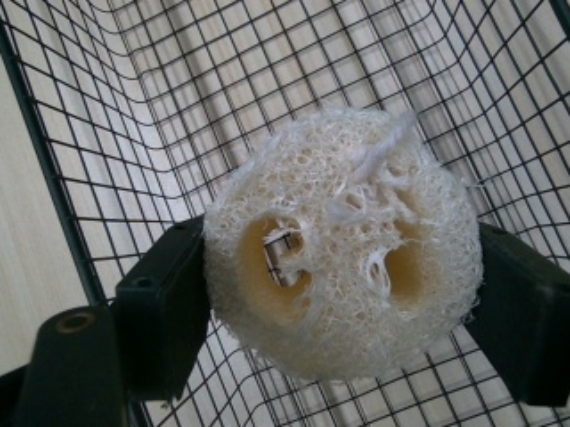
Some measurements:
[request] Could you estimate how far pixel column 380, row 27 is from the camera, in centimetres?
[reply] 18.0 cm
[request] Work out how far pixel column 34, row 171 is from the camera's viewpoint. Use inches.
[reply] 8.2 in
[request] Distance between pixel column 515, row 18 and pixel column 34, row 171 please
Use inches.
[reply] 9.8 in
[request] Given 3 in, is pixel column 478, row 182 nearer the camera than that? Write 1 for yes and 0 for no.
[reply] 0
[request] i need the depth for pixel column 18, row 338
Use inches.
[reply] 8.1 in
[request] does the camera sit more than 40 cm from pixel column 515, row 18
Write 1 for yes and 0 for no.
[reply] 0
